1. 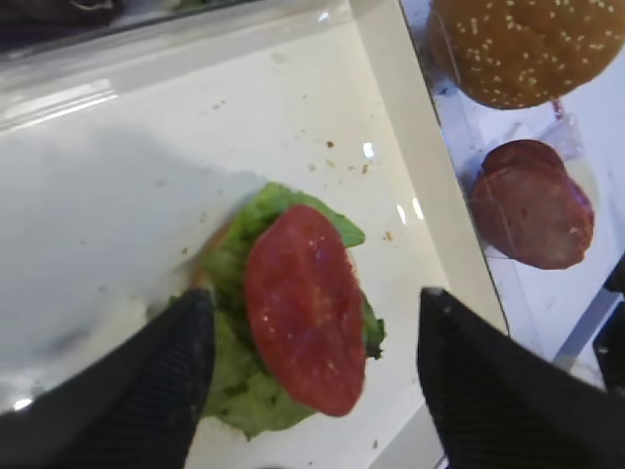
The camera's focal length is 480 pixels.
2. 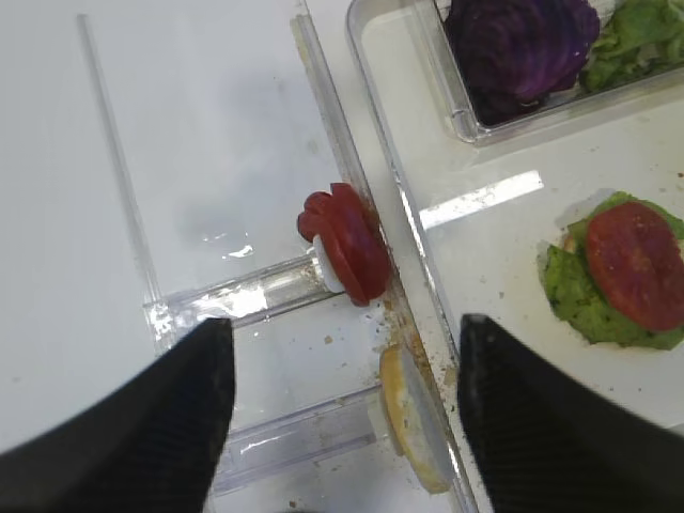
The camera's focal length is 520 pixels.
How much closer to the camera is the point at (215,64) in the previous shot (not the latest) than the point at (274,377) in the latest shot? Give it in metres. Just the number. 0.171
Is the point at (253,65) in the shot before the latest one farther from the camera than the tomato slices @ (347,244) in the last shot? No.
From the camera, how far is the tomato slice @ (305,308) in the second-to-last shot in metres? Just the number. 0.175
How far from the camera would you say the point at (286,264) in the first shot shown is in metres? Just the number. 0.172
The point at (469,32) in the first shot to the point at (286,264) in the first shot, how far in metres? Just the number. 0.150
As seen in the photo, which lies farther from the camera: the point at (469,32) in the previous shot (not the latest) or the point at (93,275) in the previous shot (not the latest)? point at (469,32) in the previous shot (not the latest)
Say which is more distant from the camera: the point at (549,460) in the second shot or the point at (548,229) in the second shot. point at (548,229) in the second shot
